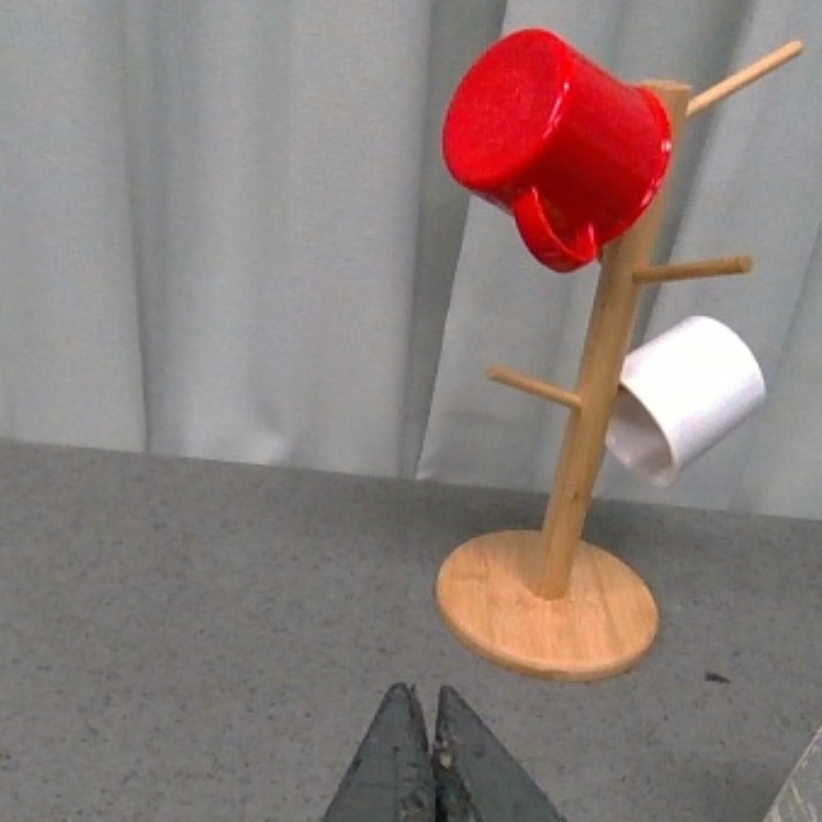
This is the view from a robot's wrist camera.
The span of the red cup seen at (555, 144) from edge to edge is 3.7 inches.
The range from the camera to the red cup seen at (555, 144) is 14.7 inches.
